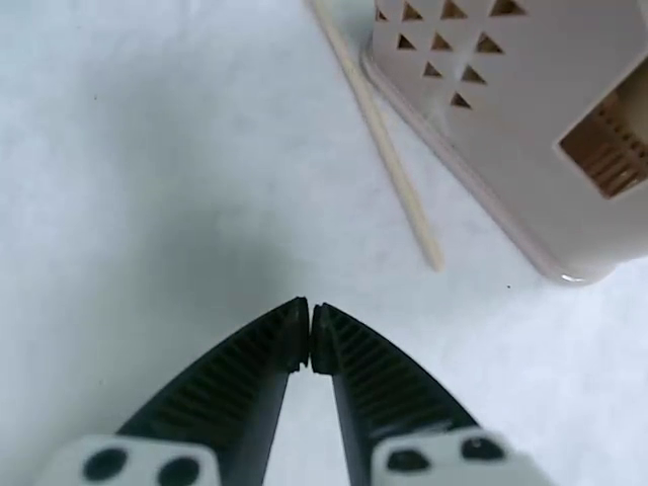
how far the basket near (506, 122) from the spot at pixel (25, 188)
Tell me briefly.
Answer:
Just about 8 inches.
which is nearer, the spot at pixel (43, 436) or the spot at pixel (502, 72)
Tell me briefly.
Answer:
The spot at pixel (502, 72).
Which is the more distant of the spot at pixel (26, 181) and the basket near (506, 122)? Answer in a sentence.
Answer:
My answer is the spot at pixel (26, 181).
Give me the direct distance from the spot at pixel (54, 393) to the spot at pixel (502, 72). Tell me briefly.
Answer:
Around 8 inches, point to point.
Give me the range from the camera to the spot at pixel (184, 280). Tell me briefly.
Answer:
7 inches, roughly.
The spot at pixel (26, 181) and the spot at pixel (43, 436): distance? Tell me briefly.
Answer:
roughly 4 inches
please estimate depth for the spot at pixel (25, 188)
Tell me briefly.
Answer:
Estimated at 8 inches.
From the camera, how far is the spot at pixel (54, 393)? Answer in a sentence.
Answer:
I'd estimate 7 inches.
